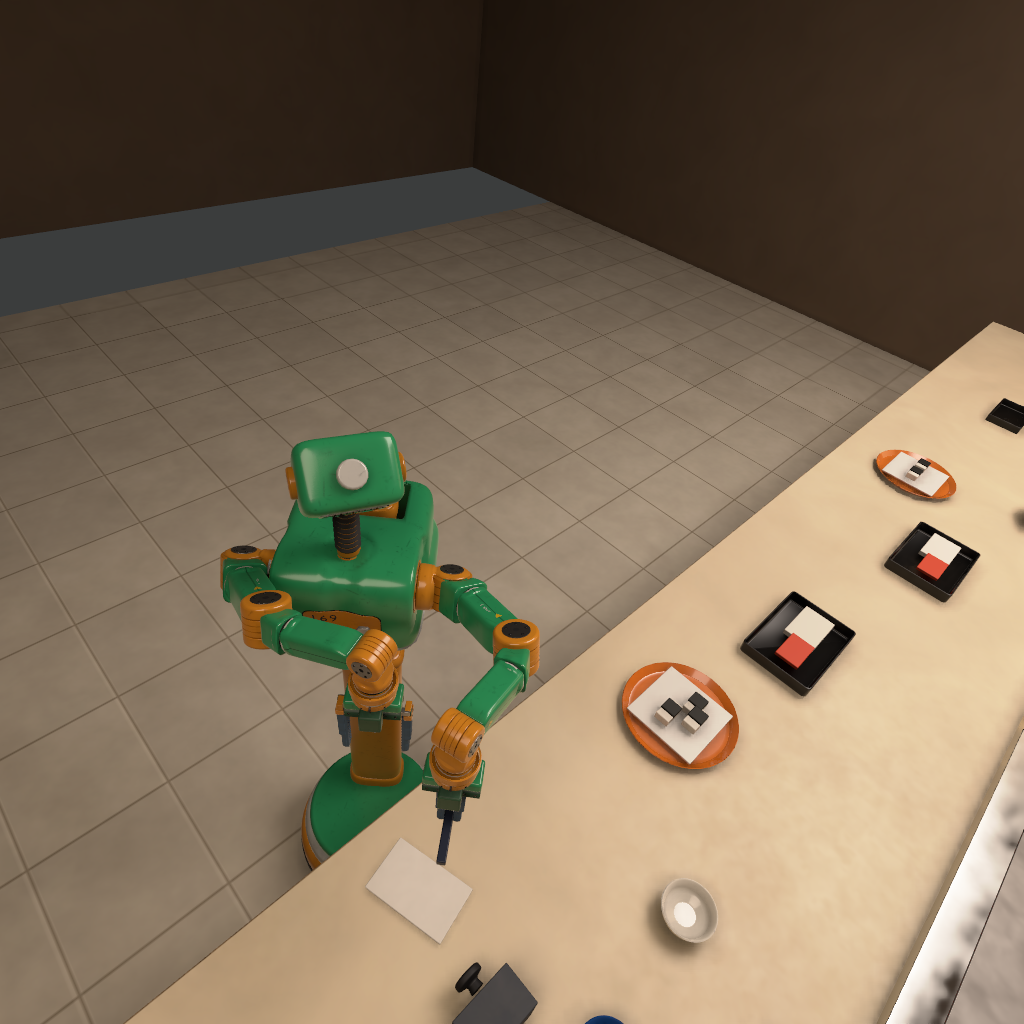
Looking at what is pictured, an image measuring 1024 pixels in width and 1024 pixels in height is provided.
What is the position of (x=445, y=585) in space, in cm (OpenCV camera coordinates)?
(-11.4, 12.6, 113.4)

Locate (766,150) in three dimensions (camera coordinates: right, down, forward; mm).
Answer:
(1954, -2776, 5078)

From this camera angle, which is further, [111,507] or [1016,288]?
[1016,288]

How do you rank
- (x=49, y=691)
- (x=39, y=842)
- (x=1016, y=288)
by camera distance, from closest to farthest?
1. (x=39, y=842)
2. (x=49, y=691)
3. (x=1016, y=288)

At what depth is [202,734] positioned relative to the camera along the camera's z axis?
2.241 metres

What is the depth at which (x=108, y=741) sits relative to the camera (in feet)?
7.178

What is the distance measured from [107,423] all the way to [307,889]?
304.2 centimetres

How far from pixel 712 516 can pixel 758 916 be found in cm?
238.5

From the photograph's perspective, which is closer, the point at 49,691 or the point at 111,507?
the point at 49,691

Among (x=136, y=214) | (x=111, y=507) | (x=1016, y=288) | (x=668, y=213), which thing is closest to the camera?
(x=111, y=507)

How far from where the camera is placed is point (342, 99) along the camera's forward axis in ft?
19.464

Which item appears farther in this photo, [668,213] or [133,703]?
[668,213]

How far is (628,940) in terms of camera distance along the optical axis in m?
1.132

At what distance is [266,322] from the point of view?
14.181ft

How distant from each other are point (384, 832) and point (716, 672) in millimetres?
826

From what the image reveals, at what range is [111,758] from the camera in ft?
7.048

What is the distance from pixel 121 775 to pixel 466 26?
702.4 centimetres

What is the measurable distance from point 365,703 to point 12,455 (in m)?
3.157

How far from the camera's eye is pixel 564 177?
6519 millimetres

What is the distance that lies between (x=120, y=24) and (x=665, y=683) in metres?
5.750

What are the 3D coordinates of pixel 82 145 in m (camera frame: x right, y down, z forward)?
(-3.122, -2.664, 4.806)

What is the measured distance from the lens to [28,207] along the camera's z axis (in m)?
4.786

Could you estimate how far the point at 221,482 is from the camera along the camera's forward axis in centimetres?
316.1
